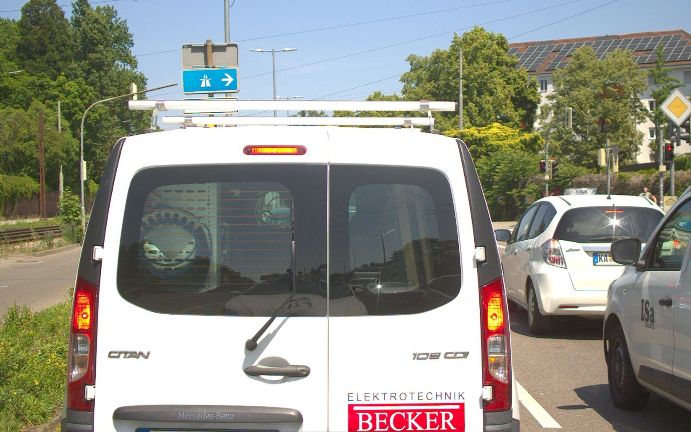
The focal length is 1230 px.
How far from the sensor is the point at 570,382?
10.2 metres

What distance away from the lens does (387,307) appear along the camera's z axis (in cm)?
443

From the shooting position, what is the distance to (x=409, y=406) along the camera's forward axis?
4392mm

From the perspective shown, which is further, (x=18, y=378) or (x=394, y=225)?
(x=18, y=378)

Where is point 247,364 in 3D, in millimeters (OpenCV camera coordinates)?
(-344, 545, 4413)

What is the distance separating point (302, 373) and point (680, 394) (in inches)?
139

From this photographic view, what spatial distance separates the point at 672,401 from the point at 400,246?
3419 millimetres

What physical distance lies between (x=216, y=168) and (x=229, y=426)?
3.03 feet

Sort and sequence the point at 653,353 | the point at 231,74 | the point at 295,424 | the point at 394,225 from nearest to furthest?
the point at 295,424 → the point at 394,225 → the point at 653,353 → the point at 231,74

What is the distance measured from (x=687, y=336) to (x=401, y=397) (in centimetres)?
341

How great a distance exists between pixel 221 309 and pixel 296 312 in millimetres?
303

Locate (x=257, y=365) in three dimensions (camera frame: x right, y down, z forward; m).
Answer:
(-0.30, 0.55, 4.39)

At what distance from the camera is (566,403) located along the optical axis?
30.0 ft

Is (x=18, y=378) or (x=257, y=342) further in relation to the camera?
(x=18, y=378)

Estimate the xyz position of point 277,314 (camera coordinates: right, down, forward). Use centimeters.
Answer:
(-23, 36, 439)

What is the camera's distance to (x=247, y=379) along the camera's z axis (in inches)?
172

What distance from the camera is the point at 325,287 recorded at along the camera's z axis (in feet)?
14.6

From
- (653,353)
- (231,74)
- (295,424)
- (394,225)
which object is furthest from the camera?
(231,74)

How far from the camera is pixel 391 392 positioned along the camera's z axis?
4.39 meters

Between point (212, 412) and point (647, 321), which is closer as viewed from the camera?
point (212, 412)

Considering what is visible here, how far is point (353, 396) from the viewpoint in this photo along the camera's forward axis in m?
4.37

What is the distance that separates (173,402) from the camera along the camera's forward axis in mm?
4409

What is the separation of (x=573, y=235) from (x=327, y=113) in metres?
9.71
